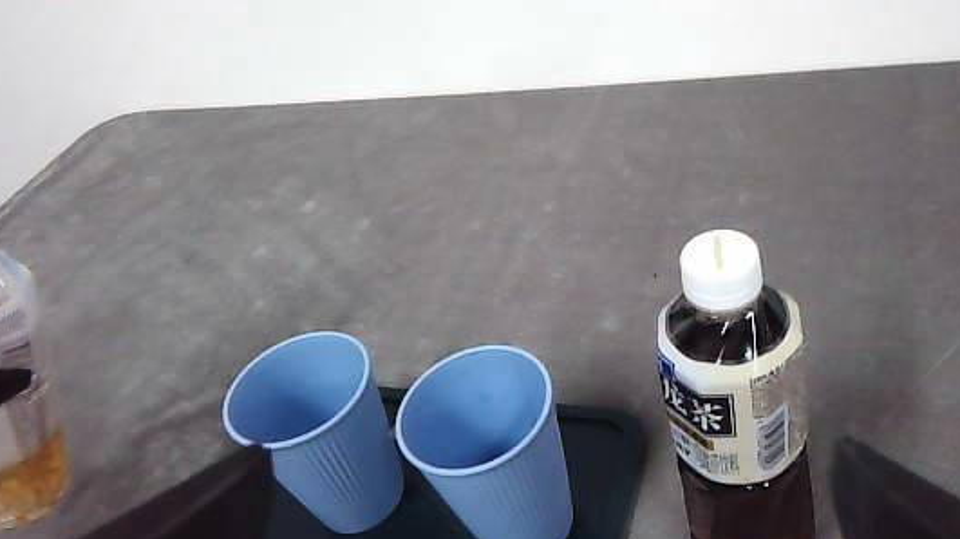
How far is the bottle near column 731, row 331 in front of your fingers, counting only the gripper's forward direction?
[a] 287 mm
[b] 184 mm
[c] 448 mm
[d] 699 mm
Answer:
[b] 184 mm
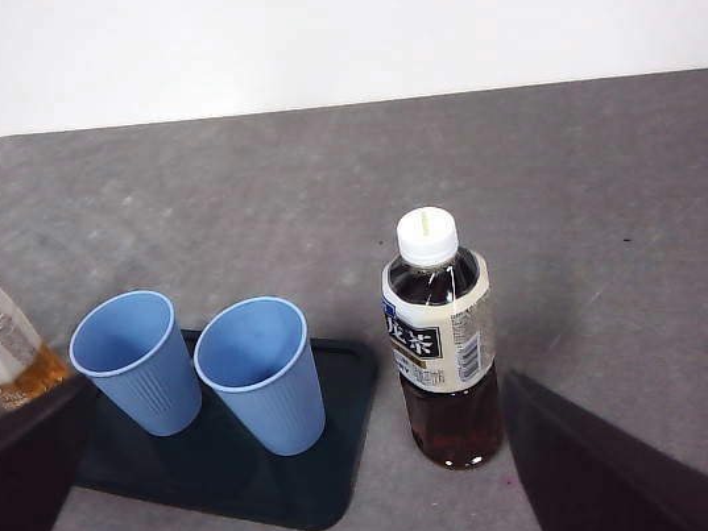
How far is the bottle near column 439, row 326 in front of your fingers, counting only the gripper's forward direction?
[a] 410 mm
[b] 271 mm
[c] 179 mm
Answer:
[c] 179 mm
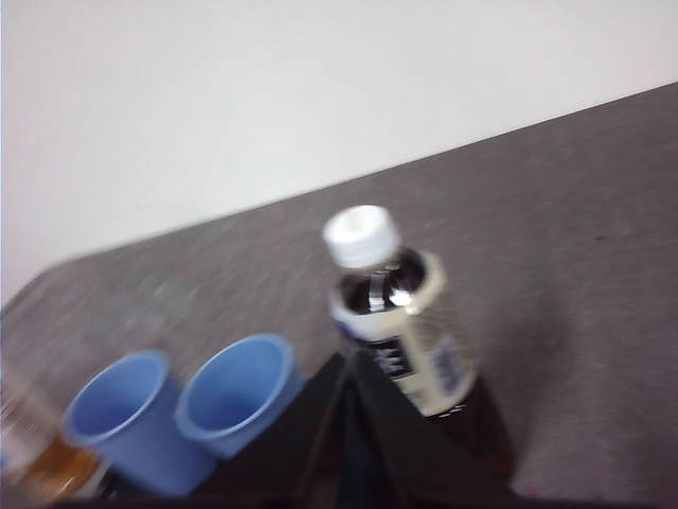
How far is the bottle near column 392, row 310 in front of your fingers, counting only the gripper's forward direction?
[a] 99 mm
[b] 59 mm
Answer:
[a] 99 mm
